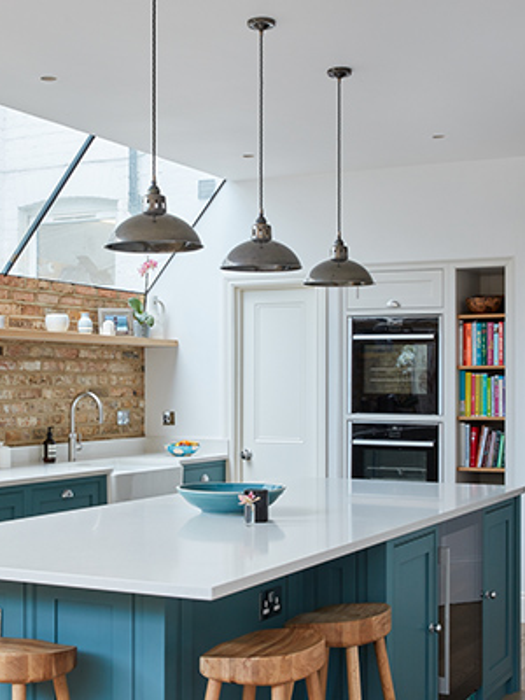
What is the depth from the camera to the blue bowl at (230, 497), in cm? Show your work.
Edges: (177, 491), (284, 491)
Physical span across the view: about 35.8 cm
Span in pixels = 284 - 177 = 107 px
Focal length: about 1080 px
Distance from the camera = focal length * physical span / span in pixels = 1080 * 35.8 / 107 = 361.3 cm
